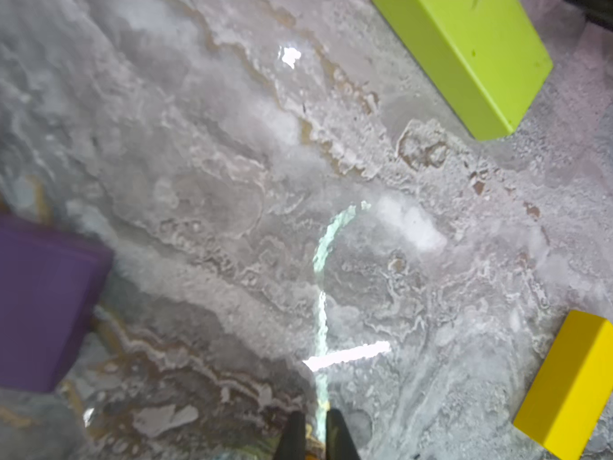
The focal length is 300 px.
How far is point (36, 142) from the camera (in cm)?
6.8
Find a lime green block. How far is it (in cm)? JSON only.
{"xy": [468, 33], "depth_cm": 8.9}
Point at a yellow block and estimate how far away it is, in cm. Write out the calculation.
Position in the image: (566, 398)
Edge pixels: (543, 446), (606, 319)
Size in pixels = sqrt((606 - 543)^2 + (446 - 319)^2) = 142 px
Physical size ≈ 6.0 cm
Distance from the camera = focal length * physical size / size in pixels = 300 * 6.0 / 142 = 12.7 cm
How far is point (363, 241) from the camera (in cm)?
10.2
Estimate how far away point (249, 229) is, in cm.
8.7
